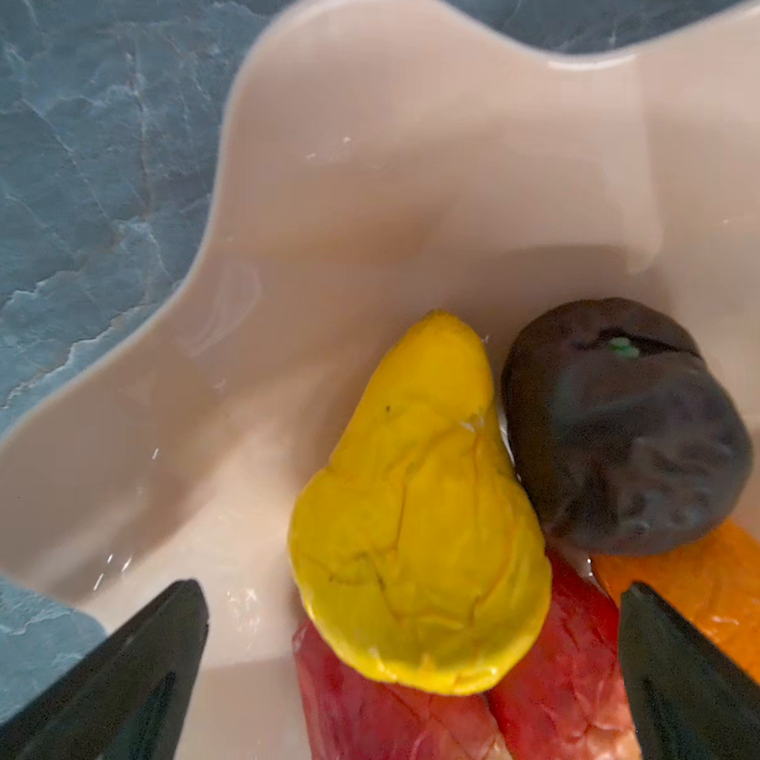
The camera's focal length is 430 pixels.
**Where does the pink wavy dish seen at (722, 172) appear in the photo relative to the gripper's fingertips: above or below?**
above

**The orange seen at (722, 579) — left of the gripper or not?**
no

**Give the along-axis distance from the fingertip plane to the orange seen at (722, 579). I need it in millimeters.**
9 mm

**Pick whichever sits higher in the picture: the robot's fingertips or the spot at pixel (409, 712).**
the robot's fingertips

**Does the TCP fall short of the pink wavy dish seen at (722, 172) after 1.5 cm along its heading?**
yes

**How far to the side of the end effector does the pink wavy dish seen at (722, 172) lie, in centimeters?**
right: 6.7 cm

